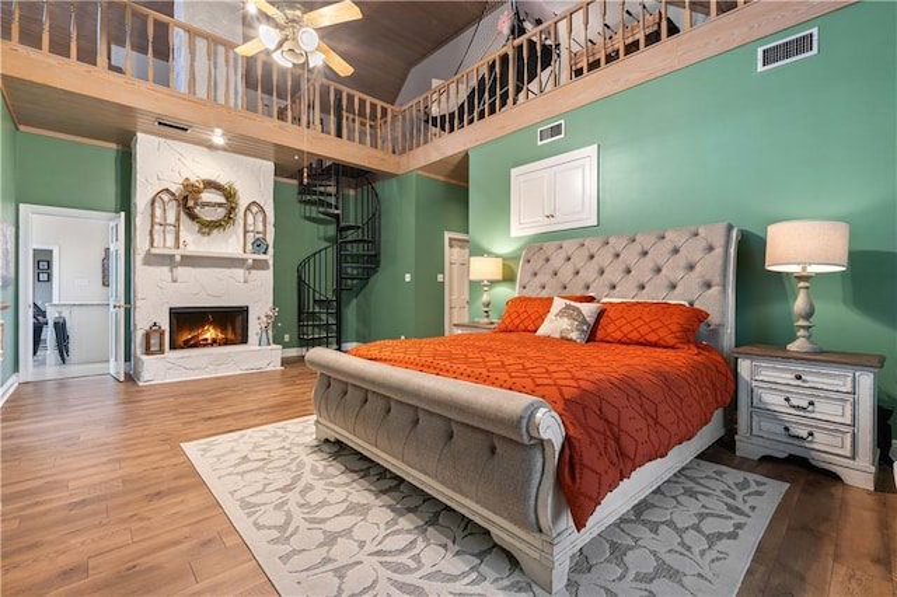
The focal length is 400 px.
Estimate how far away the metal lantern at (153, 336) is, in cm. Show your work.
Opposite edges: (154, 321), (154, 355)
True size ≈ 39.3 cm
Apparent size = 355 - 321 = 34 px
Distance from the camera = focal length × true size / apparent size = 400 × 39.3 / 34 = 462.4 cm
